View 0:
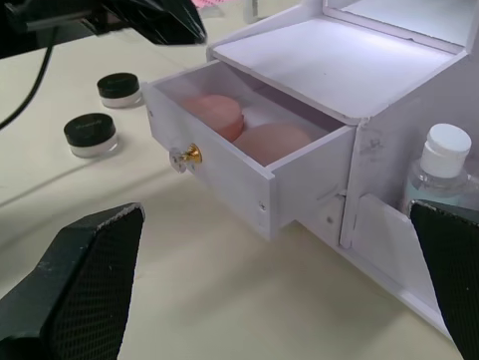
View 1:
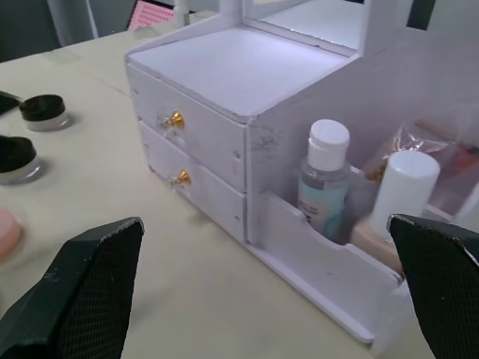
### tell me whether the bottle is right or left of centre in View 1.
Right

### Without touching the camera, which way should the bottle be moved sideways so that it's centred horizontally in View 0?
Left

